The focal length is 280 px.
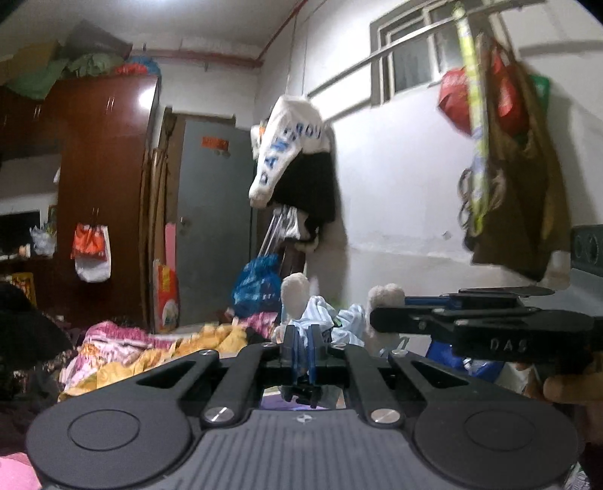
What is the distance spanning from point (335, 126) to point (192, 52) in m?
2.10

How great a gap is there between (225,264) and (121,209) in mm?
1138

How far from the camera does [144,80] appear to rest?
5.586ft

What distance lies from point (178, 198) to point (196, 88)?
1253 millimetres

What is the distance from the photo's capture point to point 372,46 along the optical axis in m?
1.11

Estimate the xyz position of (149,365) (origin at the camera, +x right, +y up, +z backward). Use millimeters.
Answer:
(-610, -386, -957)

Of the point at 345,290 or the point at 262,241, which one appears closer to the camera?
the point at 345,290

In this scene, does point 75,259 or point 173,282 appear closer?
point 75,259

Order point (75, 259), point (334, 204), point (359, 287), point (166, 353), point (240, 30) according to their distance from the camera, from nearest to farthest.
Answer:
point (166, 353) → point (359, 287) → point (334, 204) → point (75, 259) → point (240, 30)

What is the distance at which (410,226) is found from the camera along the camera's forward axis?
101.9 centimetres

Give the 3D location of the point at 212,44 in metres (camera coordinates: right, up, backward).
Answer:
(-0.963, 2.387, -2.180)

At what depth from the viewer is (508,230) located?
0.48m

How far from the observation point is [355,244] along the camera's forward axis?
4.310 feet

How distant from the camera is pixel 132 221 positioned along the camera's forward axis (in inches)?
76.19

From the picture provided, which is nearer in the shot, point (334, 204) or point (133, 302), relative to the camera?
point (334, 204)

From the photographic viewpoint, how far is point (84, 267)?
1740 mm

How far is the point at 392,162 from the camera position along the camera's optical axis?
3.550 ft

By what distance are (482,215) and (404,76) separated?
3.267 feet

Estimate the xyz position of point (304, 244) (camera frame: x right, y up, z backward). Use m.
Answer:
(0.009, 0.132, -1.559)

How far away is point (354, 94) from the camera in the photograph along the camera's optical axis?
1.26 m

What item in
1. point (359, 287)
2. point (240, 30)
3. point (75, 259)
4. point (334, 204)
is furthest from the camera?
point (240, 30)

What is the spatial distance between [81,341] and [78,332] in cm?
5.6

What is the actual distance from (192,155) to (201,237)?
77.7 cm
